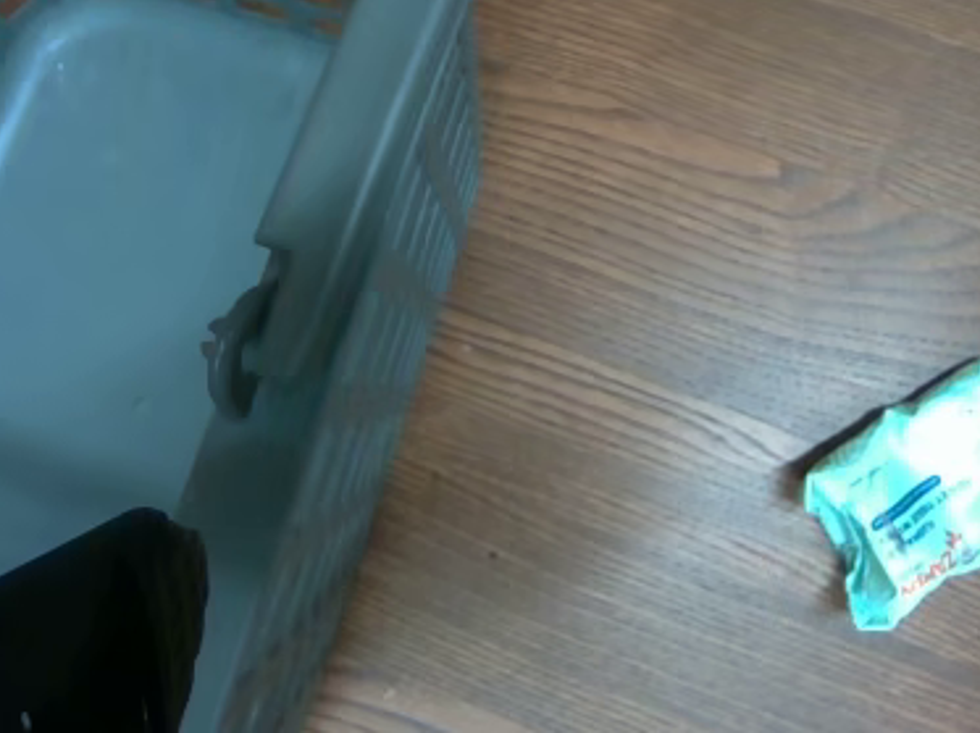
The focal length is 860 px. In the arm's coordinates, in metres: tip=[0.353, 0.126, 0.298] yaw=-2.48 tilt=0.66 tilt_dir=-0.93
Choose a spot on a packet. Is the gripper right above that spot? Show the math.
Packet: pixel (941, 482)
Spot straight below the gripper: (586, 468)
Gap right in the picture ≈ 0.153 m
Gap up in the picture ≈ -0.004 m
Picture right, in the arm's axes = (cos(yaw), sin(yaw)) = (cos(-2.48), sin(-2.48)) = (-0.789, -0.614)
Picture up, in the arm's axes = (-sin(yaw), cos(yaw)) = (0.614, -0.789)
Move = gap right × picture right + gap up × picture up = 0.153 × (-0.789, -0.614) + (-0.004) × (0.614, -0.789) = (-0.123, -0.091) m
Goal = tip + move = (0.353, 0.126) + (-0.123, -0.091) = (0.230, 0.035) m
Length of the move = √((-0.123)² + (-0.091)²) = 0.153 m
Lined up (within 0.02 m)? 0.153 ≥ 0.02, so no
